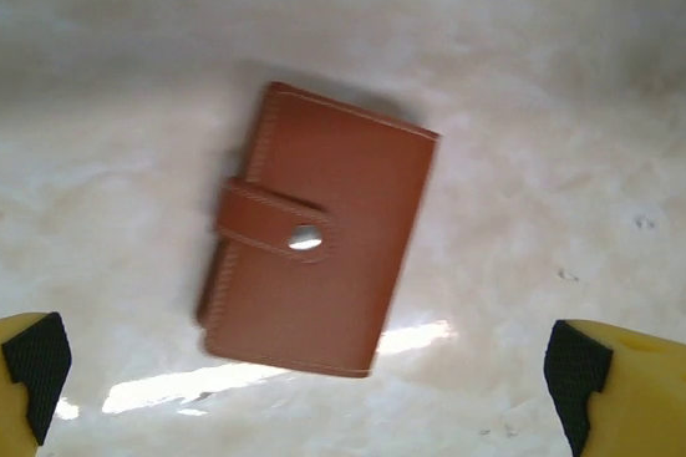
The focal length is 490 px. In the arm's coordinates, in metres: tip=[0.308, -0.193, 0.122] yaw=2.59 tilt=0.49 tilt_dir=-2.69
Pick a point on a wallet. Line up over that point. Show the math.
Wallet: pixel (318, 211)
Going straight down, the gripper lands at: (238, 244)
Error right in the picture ~ 0.029 m
Error up in the picture ~ 0.012 m
Picture right, in the arm's axes = (cos(yaw), sin(yaw)) = (cos(2.59), sin(2.59)) = (-0.852, 0.524)
Picture up, in the arm's axes = (-sin(yaw), cos(yaw)) = (-0.524, -0.852)
Move = error right * picture right + error up * picture up = 0.029 * (-0.852, 0.524) + 0.012 * (-0.524, -0.852) = (-0.031, 0.005) m
New position = tip + move = (0.308, -0.193) + (-0.031, 0.005) = (0.277, -0.188) m
Length of the move = sqrt((-0.031)**2 + 0.005**2) = 0.031 m
Already lined up (within 0.02 m)? 0.031 >= 0.02, so no
